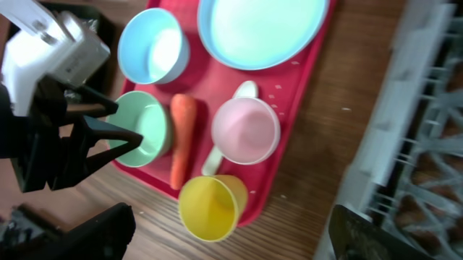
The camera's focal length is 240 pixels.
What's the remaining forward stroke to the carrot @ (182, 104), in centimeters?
25.4

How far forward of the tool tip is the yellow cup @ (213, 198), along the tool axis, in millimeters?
194

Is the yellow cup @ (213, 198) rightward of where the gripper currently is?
No

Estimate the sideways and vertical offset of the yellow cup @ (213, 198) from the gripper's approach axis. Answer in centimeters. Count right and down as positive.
[-2.4, 15.9]

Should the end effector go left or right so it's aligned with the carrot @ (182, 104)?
left

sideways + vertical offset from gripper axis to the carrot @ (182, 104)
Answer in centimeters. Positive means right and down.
[-6.9, 3.7]

